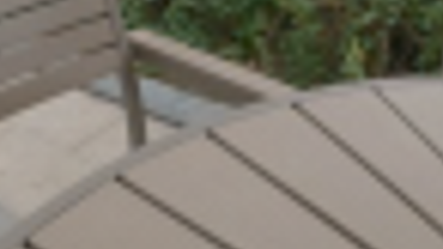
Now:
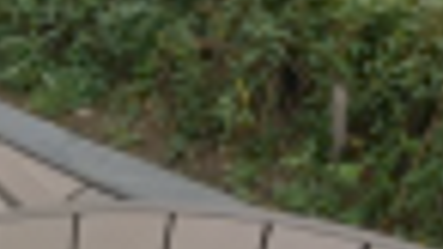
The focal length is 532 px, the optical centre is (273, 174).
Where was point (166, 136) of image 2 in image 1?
hidden
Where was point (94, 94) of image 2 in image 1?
hidden
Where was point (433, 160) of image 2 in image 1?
out of view
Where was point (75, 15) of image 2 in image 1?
out of view
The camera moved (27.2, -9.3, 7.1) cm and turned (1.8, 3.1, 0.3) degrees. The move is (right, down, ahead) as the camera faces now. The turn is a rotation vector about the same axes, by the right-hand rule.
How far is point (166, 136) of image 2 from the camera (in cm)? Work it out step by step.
Match in image 1: hidden, so can't triangulate
Depth ≈ 180.5 cm
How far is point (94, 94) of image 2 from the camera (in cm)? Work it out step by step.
Match in image 1: hidden, so can't triangulate
Depth ≈ 195.3 cm
